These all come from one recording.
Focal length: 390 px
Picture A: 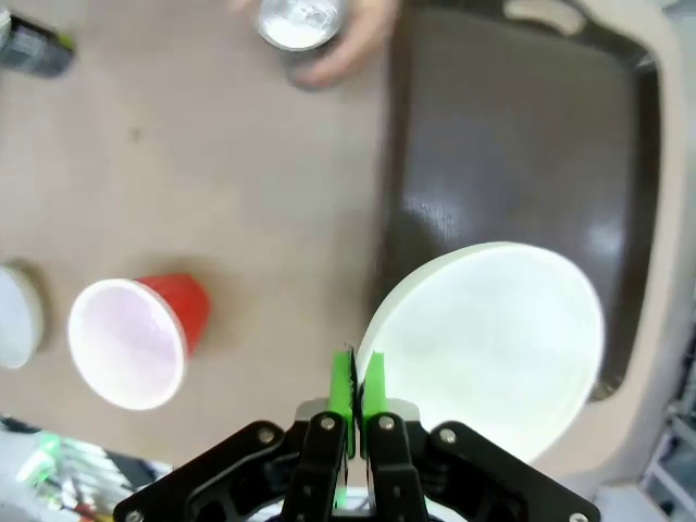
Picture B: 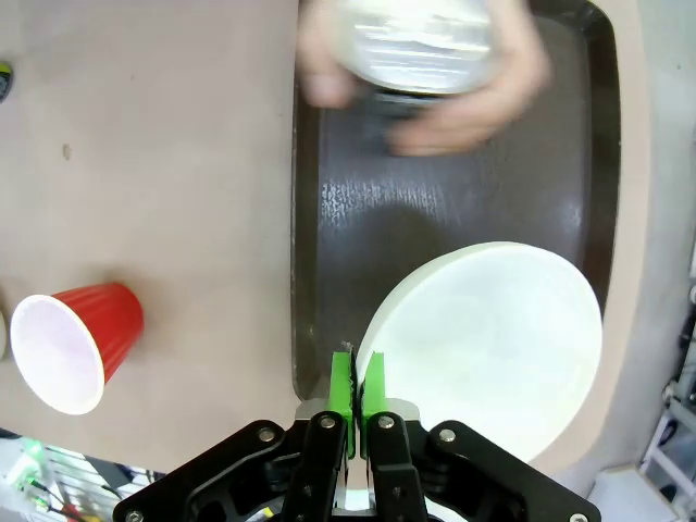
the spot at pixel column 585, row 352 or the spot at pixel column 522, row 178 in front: the spot at pixel column 585, row 352
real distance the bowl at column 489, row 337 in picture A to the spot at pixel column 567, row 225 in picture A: 23.8 centimeters
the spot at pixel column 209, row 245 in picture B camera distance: 32.7 centimeters
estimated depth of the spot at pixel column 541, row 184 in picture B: 31.4 centimeters
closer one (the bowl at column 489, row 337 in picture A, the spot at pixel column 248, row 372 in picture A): the bowl at column 489, row 337 in picture A
